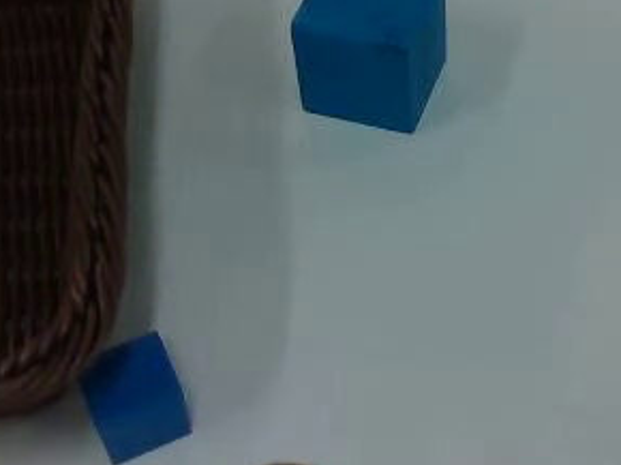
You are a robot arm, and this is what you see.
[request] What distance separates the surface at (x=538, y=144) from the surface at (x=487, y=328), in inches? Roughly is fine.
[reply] about 4 inches
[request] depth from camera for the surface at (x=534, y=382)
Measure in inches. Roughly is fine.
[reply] about 18 inches
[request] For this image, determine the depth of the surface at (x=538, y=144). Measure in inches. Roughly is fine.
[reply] about 20 inches
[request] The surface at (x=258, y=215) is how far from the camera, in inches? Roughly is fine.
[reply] about 20 inches
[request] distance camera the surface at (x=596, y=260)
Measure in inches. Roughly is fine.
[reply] about 19 inches
